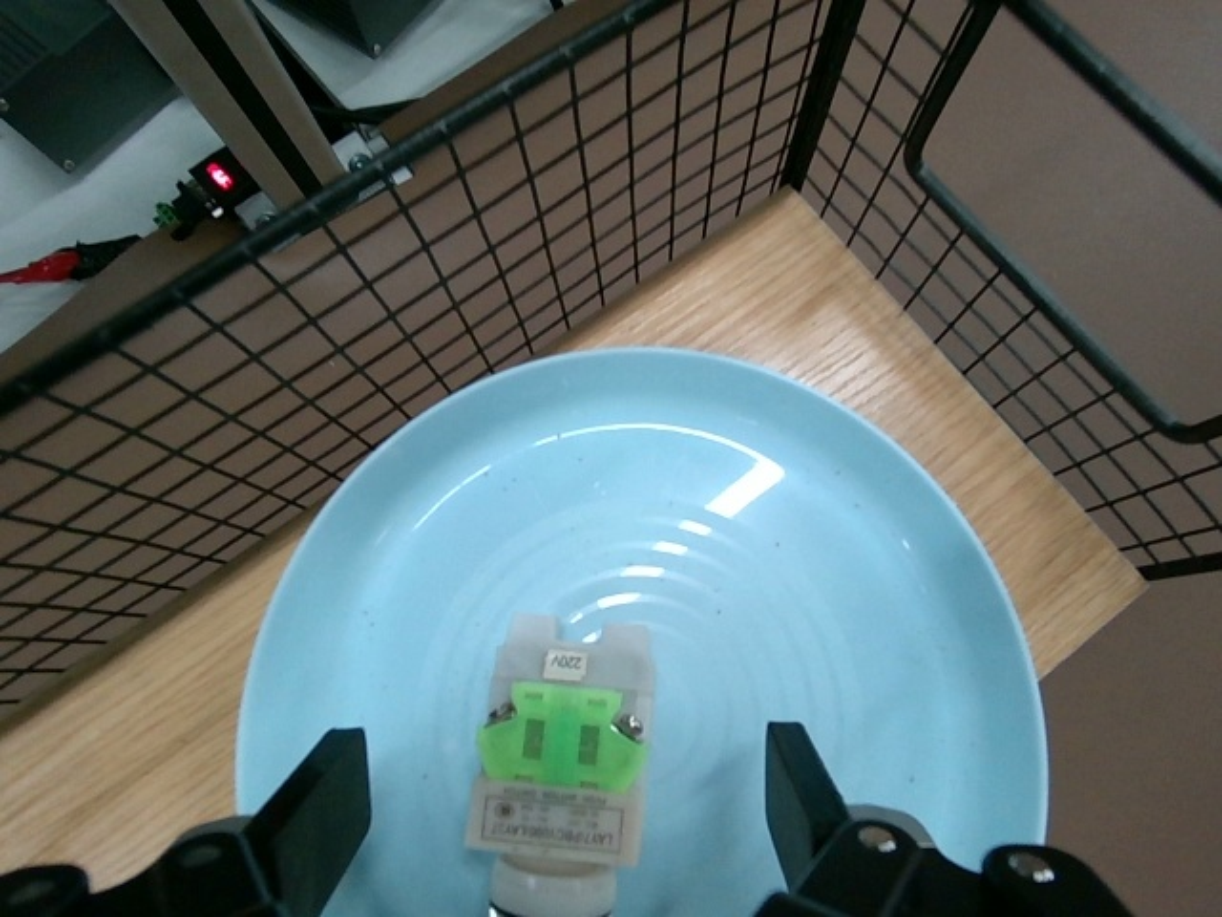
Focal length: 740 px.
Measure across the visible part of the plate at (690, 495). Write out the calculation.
Actual size ≈ 18.0 cm
Edge pixels: (260, 633), (1022, 633)
Apparent size = 1022 − 260 = 762 px
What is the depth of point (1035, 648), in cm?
19.3
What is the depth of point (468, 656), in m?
0.193
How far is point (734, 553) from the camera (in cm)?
19.8
